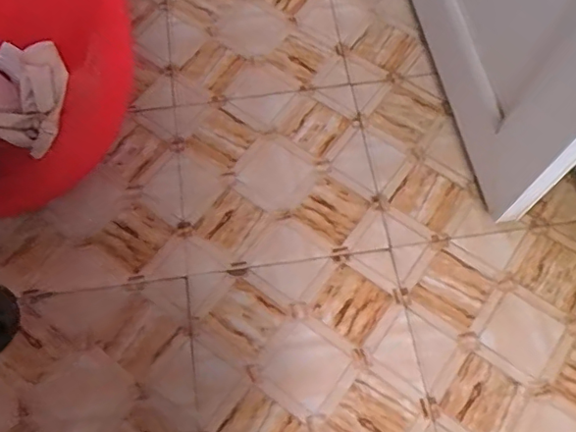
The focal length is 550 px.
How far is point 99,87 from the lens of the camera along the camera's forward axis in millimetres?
816

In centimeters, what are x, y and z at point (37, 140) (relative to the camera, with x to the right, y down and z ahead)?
(-34.2, -10.2, 73.6)

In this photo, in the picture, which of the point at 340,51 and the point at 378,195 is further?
the point at 340,51

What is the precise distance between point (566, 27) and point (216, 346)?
1.850 ft

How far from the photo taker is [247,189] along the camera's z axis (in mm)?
832

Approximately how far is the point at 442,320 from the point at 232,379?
297 millimetres

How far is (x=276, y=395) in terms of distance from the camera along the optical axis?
2.349 feet

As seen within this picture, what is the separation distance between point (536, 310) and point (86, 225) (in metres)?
0.659

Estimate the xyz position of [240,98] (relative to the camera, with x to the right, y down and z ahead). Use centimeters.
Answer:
(-7.9, -19.7, 91.4)

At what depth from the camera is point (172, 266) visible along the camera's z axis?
0.786 metres

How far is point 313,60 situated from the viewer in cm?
94.5

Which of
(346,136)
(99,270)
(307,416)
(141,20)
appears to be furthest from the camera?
(141,20)

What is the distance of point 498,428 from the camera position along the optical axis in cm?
69.9

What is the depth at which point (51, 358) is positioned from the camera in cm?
72.2

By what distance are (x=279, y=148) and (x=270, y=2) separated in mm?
312

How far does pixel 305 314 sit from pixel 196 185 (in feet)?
0.848

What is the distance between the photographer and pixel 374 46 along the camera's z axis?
37.28 inches

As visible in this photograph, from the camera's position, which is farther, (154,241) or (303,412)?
(154,241)

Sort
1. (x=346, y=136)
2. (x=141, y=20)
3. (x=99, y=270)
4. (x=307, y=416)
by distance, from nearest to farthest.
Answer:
1. (x=307, y=416)
2. (x=99, y=270)
3. (x=346, y=136)
4. (x=141, y=20)

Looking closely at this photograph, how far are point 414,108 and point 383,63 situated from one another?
0.109m

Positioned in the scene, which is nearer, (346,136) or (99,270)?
(99,270)

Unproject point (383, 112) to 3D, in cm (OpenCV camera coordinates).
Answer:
(15.6, -17.0, 89.7)

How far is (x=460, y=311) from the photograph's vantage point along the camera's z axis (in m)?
0.762
